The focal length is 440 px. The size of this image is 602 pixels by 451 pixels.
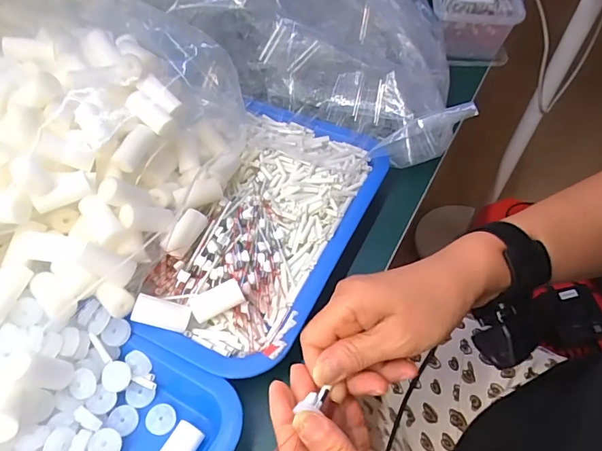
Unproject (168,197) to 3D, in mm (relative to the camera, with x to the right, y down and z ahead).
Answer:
(-115, -24, 386)

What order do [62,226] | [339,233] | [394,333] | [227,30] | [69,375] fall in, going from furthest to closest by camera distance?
[227,30] > [339,233] > [62,226] > [69,375] > [394,333]

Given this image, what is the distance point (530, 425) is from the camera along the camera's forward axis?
32.3 cm

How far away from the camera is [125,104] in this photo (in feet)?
1.262

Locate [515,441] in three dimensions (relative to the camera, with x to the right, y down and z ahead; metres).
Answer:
(0.159, 0.160, 0.328)

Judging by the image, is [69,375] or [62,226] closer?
[69,375]

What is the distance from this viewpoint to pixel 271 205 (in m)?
0.422

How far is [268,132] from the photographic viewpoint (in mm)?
489

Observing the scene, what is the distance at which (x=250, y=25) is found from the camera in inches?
19.56

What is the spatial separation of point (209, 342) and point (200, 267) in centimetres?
6.5

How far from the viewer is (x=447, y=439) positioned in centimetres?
47.6

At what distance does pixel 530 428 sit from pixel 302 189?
27.2 centimetres

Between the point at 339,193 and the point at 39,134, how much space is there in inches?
10.19

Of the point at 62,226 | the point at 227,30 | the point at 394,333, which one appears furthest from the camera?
the point at 227,30

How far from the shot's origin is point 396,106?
429 millimetres

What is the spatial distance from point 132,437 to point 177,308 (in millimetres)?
96

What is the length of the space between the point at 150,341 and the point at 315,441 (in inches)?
6.02

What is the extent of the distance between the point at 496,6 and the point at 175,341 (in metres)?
0.597

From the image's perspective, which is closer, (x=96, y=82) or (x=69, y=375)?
(x=69, y=375)

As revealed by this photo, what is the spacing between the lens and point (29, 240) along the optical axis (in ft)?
1.093

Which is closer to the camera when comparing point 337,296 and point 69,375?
point 337,296

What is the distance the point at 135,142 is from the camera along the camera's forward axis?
37.3cm

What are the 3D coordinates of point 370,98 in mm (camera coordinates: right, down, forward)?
(67, -123, 431)
